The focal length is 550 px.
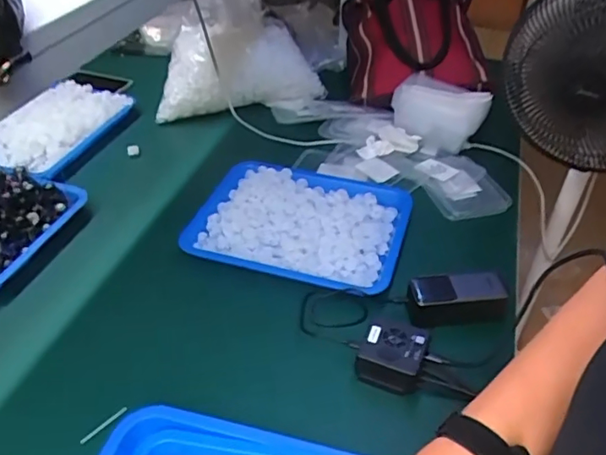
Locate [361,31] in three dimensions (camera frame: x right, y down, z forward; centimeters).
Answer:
(12.9, -43.5, 121.2)

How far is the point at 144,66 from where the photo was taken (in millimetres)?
988

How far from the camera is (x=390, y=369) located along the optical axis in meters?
0.664

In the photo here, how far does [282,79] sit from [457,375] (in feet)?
2.328

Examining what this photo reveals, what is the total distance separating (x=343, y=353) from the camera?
0.708 metres

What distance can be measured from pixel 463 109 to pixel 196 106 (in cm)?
52.0

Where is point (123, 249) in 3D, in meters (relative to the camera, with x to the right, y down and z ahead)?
(-0.299, 0.037, 0.908)

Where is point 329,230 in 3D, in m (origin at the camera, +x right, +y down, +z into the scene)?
(0.041, 0.005, 0.862)

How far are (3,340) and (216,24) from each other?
65.0 cm

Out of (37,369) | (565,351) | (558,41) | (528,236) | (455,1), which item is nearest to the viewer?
(565,351)

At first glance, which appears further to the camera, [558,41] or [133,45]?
[133,45]

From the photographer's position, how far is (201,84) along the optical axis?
3.476ft

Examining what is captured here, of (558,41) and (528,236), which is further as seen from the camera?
(528,236)

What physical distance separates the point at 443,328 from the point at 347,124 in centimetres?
49.5

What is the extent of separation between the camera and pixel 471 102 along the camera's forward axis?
40.12 inches

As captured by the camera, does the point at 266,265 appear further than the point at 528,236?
No

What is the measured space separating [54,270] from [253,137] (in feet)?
1.363

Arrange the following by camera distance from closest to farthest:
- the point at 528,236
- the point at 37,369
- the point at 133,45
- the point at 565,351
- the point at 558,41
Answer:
the point at 565,351, the point at 37,369, the point at 558,41, the point at 133,45, the point at 528,236

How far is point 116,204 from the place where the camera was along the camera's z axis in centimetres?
92.1

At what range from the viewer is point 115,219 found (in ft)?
2.951

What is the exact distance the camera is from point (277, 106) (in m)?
1.135

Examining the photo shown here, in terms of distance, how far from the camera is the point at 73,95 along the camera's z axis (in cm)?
104.4
